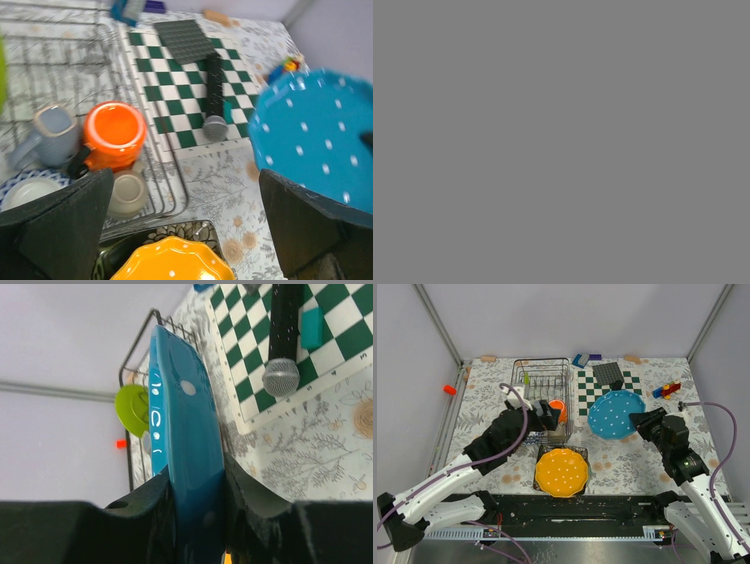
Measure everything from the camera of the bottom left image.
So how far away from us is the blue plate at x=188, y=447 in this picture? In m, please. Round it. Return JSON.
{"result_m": 0.10}

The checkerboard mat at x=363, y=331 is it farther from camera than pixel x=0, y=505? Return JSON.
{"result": true}

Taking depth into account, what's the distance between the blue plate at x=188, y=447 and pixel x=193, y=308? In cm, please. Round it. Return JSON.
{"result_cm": 58}

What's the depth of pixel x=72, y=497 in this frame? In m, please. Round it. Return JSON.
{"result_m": 0.84}

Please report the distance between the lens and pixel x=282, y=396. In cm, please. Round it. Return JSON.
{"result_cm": 35}

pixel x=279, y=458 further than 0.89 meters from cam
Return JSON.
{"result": false}

